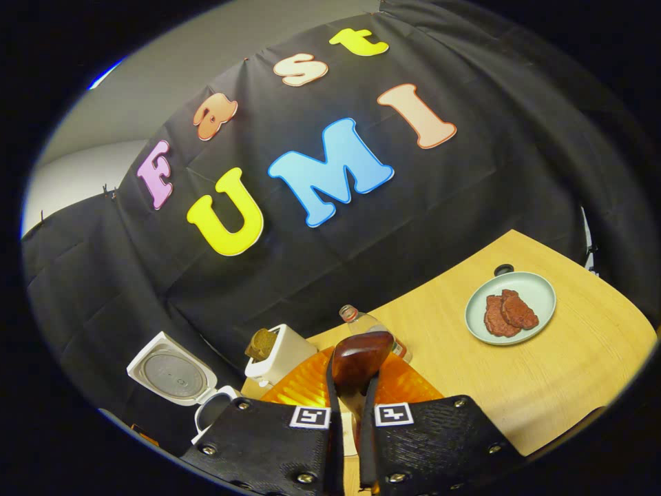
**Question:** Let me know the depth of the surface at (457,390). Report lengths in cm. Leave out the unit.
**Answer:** 27

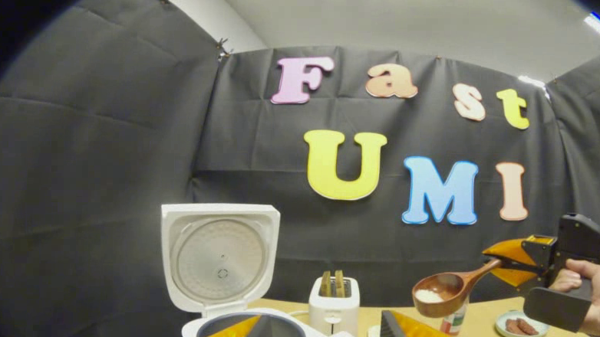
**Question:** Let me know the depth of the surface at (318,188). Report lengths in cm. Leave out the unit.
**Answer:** 98

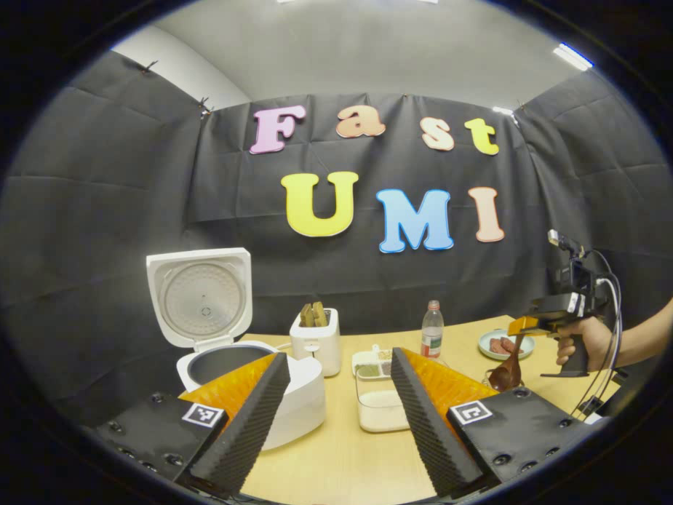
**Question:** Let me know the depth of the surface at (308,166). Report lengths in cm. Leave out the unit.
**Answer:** 100

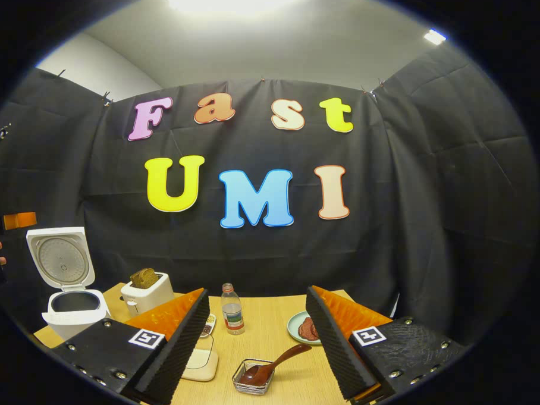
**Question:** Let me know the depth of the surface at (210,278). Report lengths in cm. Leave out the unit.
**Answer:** 81

